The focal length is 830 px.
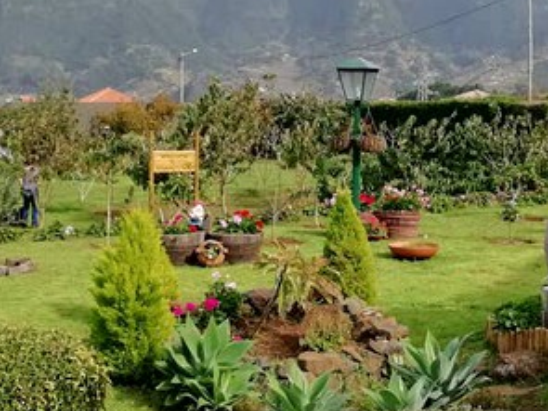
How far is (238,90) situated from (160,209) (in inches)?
180

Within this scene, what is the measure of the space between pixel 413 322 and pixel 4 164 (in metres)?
13.0

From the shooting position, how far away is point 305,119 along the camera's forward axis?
2706 centimetres

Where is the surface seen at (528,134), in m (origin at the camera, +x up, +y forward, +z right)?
(2.12, 24.23, 7.63)

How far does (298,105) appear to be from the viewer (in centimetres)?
2776

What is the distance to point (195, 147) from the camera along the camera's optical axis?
17226 mm

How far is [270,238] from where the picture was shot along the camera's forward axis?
16309mm

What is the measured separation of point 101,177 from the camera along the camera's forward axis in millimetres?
19419

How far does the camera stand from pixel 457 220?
61.7ft

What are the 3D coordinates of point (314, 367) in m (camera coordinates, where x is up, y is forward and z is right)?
(-1.52, 7.87, 0.39)

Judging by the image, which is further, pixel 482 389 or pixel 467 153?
pixel 467 153

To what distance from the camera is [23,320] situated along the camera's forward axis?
10.4 m

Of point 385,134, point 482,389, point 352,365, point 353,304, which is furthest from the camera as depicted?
point 385,134

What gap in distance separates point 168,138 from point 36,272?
22.3ft

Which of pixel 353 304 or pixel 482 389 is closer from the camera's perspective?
pixel 482 389

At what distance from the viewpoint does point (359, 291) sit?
10135mm

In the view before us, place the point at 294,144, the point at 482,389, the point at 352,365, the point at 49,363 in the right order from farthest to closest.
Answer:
the point at 294,144, the point at 352,365, the point at 482,389, the point at 49,363

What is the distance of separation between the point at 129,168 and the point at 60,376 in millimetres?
14328

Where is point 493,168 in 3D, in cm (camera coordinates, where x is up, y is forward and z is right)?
(107, 2330, 629)

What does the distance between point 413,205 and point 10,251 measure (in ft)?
29.7

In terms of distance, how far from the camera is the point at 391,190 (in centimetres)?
1953

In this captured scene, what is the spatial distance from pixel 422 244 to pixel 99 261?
7246mm

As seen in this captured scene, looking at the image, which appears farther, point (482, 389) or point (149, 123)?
point (149, 123)
